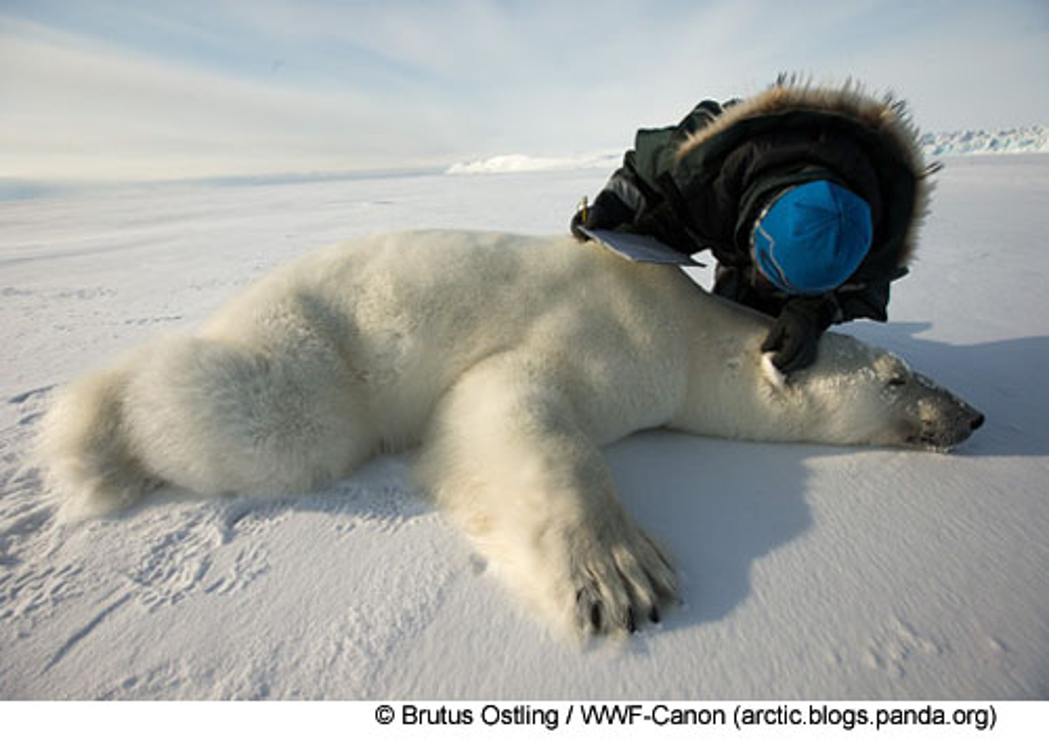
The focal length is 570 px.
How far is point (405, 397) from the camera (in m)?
1.062
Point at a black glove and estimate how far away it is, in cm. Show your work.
Location: (798, 334)
Edge pixels: (777, 368), (817, 301)
Size in pixels = √((817 − 777)² + (368 − 301)²) = 78 px
Real size ≈ 15.0 cm
Distance = focal length × real size / size in pixels = 570 × 15.0 / 78 = 109.6 cm
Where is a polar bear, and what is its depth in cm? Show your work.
Location: (475, 401)
Edge pixels: (59, 395), (978, 414)
Size in pixels = √((978 − 59)² + (414 − 395)²) = 919 px
Real size ≈ 167.9 cm
Distance = focal length × real size / size in pixels = 570 × 167.9 / 919 = 104.1 cm
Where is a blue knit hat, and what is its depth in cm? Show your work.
Location: (812, 238)
Edge pixels: (758, 267), (865, 204)
Size in pixels = √((865 − 758)² + (267 − 204)²) = 124 px
Real size ≈ 20.1 cm
Distance = focal length × real size / size in pixels = 570 × 20.1 / 124 = 92.4 cm
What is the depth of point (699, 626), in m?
0.746
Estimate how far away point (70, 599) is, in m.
0.779
